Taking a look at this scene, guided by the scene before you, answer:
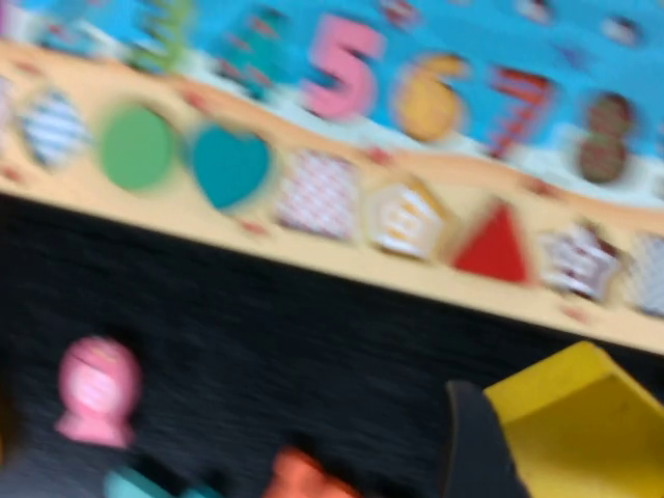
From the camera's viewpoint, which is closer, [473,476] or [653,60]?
[473,476]

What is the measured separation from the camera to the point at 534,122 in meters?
0.27

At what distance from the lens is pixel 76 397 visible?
0.26 meters

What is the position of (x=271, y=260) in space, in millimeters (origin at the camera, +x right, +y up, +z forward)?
(-22, -2, 267)

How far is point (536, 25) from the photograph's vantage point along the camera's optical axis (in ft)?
0.87

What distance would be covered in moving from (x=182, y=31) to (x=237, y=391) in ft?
0.51

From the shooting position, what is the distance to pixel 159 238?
0.874 feet

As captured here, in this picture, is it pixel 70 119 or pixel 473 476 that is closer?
pixel 473 476

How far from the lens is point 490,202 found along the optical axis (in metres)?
0.27

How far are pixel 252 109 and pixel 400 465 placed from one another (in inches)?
6.44

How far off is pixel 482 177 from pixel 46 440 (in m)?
0.22

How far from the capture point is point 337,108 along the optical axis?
0.26 m

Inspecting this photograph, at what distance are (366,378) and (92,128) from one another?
6.16 inches

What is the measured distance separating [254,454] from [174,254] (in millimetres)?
92

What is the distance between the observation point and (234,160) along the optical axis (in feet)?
0.85

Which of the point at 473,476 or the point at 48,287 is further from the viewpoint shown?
the point at 48,287

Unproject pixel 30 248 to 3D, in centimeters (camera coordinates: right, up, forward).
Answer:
(-12.3, 0.3, 26.6)

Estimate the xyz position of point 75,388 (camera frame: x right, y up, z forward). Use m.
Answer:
(-0.101, -0.054, 0.258)

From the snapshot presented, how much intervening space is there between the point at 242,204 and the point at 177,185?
2.8cm

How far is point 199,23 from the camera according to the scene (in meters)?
0.27

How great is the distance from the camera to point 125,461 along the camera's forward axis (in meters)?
0.27
